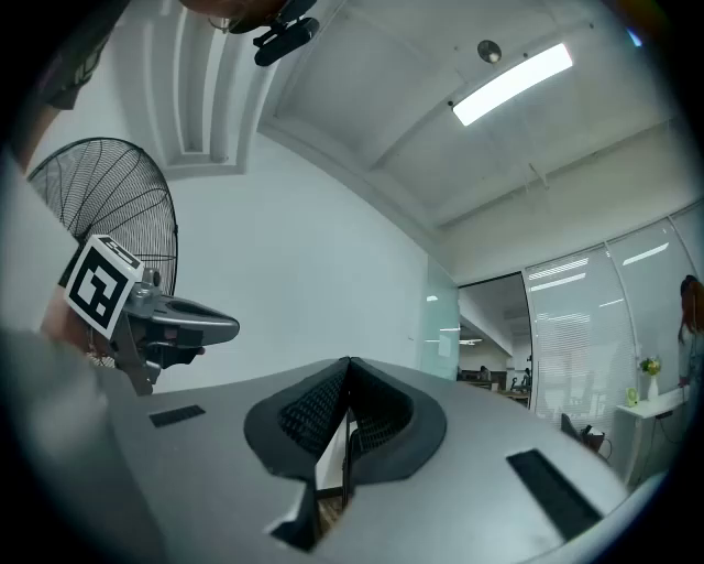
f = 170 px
Input: Between the surface at (397, 351) and the surface at (482, 203), which is nearer the lens?
Output: surface at (397, 351)
Input: I'd like the distance from the camera to the surface at (361, 300). Measure in metres.
Output: 1.27
Input: how far the surface at (318, 192) from the surface at (482, 203)
Measure in metres.
Output: 2.29
Input: Between the surface at (304, 320) and the surface at (397, 351), how far is it (metres)?
Output: 0.87
